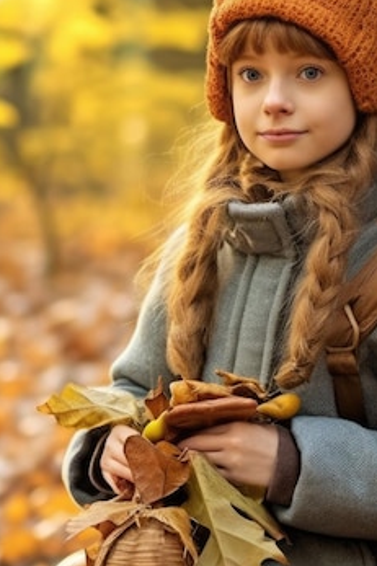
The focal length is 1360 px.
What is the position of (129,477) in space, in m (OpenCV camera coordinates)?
(-0.11, 0.38, 2.65)

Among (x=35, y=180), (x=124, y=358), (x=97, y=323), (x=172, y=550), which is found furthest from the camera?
(x=35, y=180)

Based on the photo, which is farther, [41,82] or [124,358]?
[41,82]

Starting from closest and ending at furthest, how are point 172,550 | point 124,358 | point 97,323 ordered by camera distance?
1. point 172,550
2. point 124,358
3. point 97,323

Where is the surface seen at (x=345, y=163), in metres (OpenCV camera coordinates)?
(0.32, -0.24, 2.74)

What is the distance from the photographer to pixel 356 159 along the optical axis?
2.73 metres

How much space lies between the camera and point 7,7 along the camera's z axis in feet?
30.0

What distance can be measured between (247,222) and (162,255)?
0.37 m

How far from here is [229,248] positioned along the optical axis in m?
2.88

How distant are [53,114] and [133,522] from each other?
32.3 ft

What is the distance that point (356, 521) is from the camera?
253cm

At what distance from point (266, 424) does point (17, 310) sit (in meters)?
7.46

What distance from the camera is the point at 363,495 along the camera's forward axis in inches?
99.0

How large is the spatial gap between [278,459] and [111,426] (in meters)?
0.45

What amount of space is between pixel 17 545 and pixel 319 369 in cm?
291

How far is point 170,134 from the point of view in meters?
11.6

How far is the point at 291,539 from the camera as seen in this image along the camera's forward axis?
265cm

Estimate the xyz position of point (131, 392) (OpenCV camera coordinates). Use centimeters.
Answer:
(-13, 24, 300)

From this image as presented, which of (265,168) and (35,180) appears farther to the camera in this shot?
(35,180)

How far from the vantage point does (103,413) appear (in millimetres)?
2759

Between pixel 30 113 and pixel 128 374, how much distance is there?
9342 millimetres

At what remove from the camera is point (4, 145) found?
35.7ft

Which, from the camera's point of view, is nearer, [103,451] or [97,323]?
[103,451]
